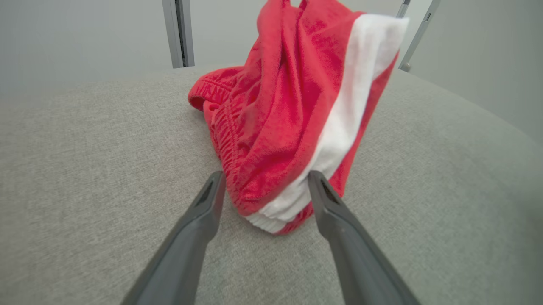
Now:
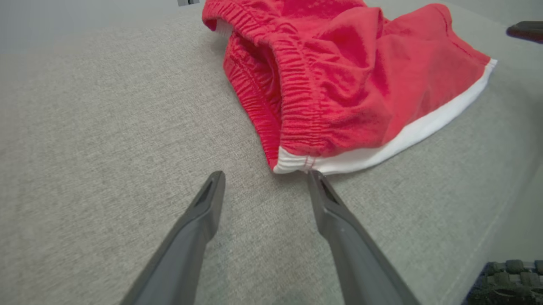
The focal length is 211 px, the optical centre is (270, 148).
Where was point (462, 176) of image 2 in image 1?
out of view
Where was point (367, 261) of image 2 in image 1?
on the gripper
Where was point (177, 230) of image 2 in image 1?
on the gripper
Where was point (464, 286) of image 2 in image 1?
out of view
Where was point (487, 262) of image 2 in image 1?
out of view
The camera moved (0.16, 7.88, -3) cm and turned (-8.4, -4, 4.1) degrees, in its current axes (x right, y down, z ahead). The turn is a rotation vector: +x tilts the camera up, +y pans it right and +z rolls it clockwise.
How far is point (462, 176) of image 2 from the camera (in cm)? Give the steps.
Same point in image 1: out of view, so can't triangulate
Depth by eye ≈ 14.0 cm
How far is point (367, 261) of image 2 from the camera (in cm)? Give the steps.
Same point in image 1: it moves with the camera, so can't triangulate
Depth by eye ≈ 6.0 cm
